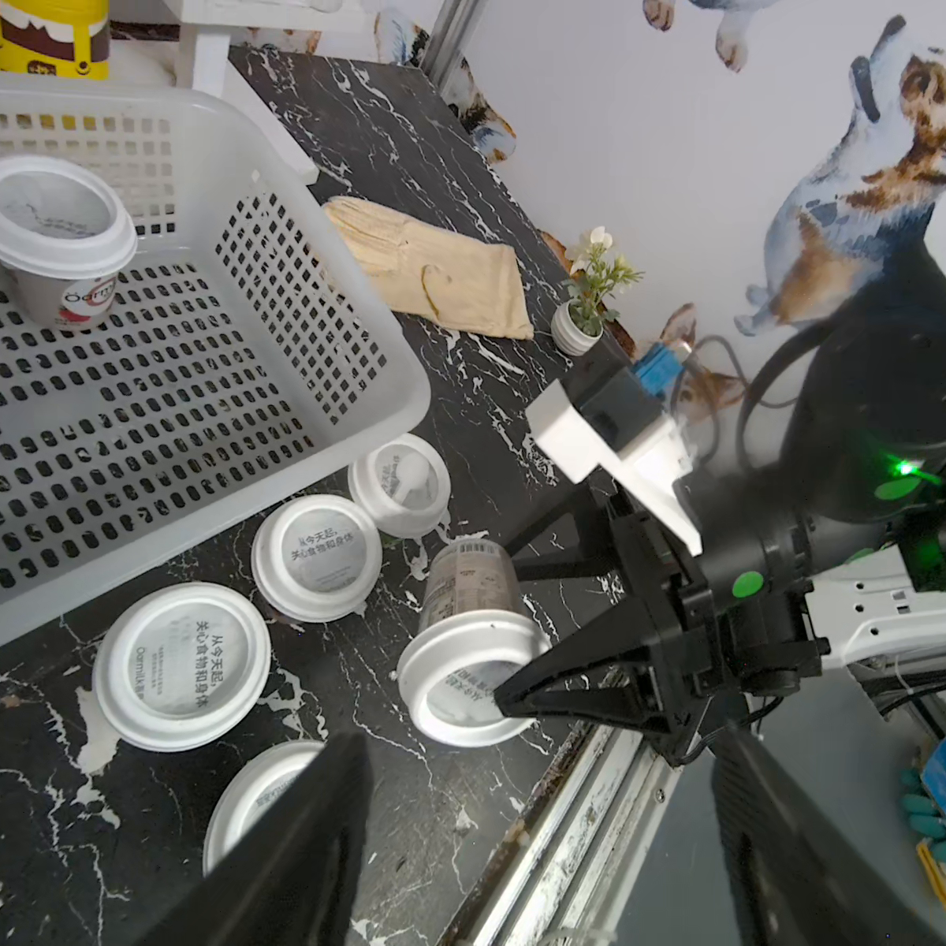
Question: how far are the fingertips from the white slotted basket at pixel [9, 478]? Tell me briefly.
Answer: The gap is 35.9 cm.

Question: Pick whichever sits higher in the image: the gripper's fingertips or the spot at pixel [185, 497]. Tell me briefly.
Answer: The spot at pixel [185, 497] is higher in the image.

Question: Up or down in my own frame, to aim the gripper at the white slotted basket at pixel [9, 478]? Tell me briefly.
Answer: Move the gripper down.

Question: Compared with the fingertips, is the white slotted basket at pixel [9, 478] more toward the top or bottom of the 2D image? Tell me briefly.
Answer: The white slotted basket at pixel [9, 478] is nearer the top of the 2D image than the fingertips.

